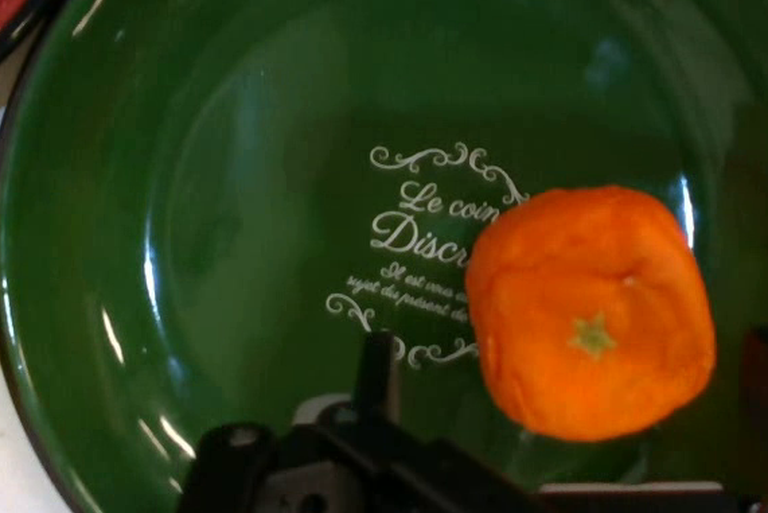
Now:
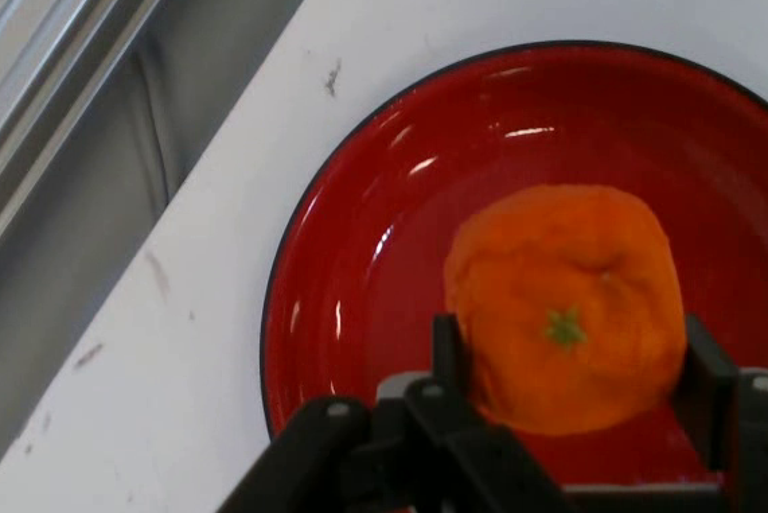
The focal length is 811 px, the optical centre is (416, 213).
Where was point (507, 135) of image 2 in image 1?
out of view
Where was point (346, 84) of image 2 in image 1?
out of view
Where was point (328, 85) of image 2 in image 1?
out of view
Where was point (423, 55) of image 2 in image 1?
out of view
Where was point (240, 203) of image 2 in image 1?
out of view
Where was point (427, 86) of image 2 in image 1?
out of view
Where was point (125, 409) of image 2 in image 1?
out of view
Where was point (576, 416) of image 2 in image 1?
moved
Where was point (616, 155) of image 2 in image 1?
out of view
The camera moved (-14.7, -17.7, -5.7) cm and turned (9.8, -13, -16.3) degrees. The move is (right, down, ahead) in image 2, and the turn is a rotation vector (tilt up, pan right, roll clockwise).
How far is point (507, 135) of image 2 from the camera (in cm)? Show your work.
Match in image 1: out of view, so can't triangulate
Estimated depth ≈ 37.4 cm
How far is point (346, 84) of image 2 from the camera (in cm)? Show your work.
Match in image 1: out of view, so can't triangulate
Estimated depth ≈ 41.2 cm
